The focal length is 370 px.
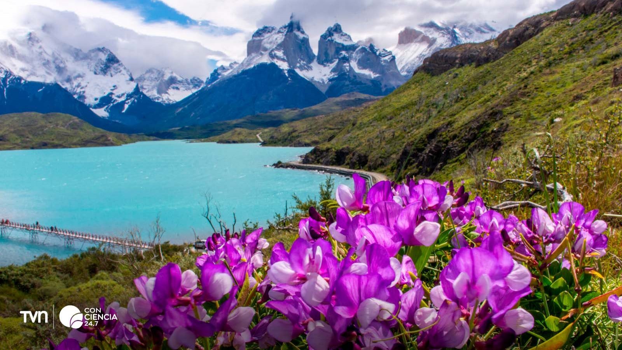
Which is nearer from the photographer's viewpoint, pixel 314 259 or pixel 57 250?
pixel 314 259

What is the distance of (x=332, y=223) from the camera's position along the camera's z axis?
1.18m

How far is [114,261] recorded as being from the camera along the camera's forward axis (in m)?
23.5

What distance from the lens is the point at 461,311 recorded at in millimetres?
686

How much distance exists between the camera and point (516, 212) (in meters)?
2.60

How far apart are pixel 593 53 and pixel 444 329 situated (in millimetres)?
54277

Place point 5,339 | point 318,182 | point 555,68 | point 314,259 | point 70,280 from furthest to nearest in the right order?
point 318,182, point 555,68, point 70,280, point 5,339, point 314,259

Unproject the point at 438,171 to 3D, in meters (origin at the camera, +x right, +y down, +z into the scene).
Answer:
(12.92, -0.37, 37.38)

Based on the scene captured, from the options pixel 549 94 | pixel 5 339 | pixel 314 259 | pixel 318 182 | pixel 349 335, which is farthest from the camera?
pixel 318 182

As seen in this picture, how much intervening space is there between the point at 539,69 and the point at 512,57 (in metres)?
19.2

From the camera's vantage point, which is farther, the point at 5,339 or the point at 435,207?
the point at 5,339

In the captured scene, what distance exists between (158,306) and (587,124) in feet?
23.6

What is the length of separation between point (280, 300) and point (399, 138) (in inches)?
2777

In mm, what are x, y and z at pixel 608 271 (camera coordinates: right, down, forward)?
(1250, 406, 1554)

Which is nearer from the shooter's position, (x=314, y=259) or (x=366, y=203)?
(x=314, y=259)

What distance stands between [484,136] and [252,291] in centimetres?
3758

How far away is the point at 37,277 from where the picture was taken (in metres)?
27.6

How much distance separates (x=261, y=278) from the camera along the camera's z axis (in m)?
1.18

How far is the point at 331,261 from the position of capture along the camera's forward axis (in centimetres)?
75

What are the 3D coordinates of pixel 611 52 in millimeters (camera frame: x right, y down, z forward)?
(28715, -11691, 35312)

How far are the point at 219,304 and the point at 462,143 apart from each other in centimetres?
3980

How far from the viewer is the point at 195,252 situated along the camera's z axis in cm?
258

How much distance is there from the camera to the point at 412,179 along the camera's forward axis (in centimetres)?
146
